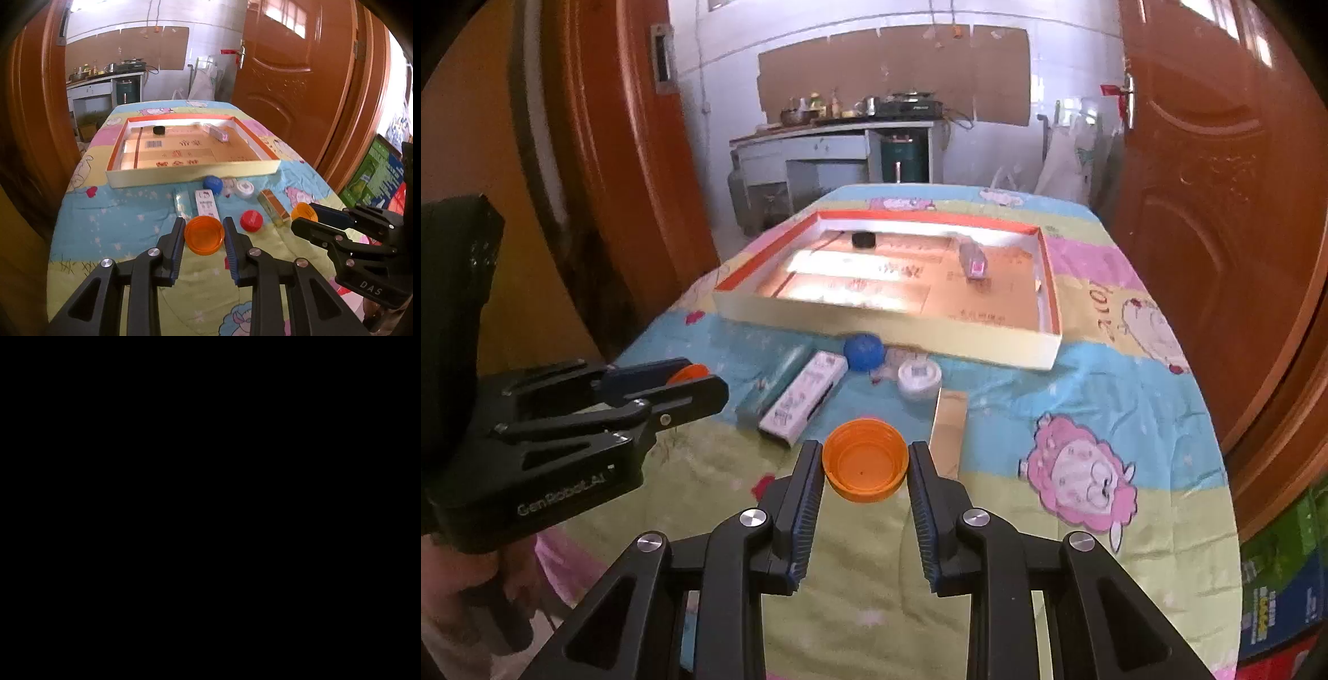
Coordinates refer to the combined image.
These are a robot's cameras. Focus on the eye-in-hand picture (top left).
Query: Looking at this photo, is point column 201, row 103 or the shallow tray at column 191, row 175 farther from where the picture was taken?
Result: I'd go with point column 201, row 103.
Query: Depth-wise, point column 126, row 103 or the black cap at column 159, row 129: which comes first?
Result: the black cap at column 159, row 129
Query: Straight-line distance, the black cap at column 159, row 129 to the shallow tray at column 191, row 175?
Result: Close to 17.8 centimetres.
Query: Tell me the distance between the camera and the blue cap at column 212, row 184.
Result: 23.4 centimetres.
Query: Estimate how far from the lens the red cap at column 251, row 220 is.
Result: 19.1 centimetres.
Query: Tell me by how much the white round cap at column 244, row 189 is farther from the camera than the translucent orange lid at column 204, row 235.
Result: Roughly 12.1 centimetres farther from the camera.
